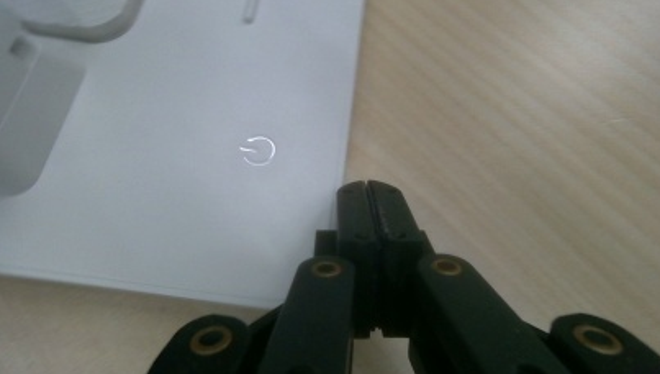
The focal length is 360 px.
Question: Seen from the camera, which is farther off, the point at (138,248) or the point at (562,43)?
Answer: point at (562,43)

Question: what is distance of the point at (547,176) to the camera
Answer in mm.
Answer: 123

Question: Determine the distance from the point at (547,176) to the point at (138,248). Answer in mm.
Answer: 132

